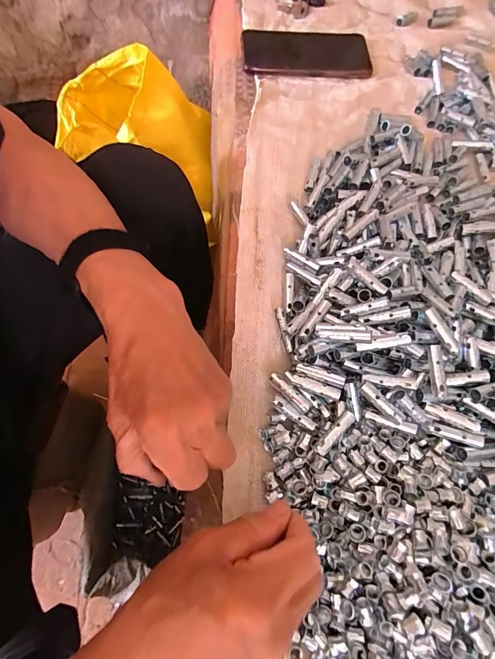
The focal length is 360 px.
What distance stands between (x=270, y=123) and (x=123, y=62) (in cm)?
31.0

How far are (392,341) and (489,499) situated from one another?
0.465 feet

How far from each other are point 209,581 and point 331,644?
0.12 metres

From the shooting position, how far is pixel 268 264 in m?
0.34

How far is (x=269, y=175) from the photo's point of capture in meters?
0.37

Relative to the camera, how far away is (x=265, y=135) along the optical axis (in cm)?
38.1

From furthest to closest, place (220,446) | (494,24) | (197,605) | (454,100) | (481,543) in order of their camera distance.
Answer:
(494,24), (454,100), (481,543), (220,446), (197,605)

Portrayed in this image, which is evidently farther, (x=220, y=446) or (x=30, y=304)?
(x=30, y=304)

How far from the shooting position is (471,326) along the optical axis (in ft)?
1.04

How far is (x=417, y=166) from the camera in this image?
40.9cm

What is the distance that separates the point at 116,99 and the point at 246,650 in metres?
0.73

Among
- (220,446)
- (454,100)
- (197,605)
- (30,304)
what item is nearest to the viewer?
(197,605)

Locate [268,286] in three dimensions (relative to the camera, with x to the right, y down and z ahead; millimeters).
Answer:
(20, -40, 331)

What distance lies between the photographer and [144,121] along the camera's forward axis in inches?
21.07

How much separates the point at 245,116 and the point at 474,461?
42.1 cm

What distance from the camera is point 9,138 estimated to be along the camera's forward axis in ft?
0.94

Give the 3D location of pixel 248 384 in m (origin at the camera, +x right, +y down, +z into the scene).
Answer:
(0.001, 0.047, 0.304)

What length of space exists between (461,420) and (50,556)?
79.0 centimetres

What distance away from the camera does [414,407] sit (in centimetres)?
27.7

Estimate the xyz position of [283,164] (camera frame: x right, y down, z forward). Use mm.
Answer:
(38, -174, 375)

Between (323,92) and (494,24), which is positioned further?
(494,24)

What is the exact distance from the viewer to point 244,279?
1.094ft

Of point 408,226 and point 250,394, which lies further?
point 408,226
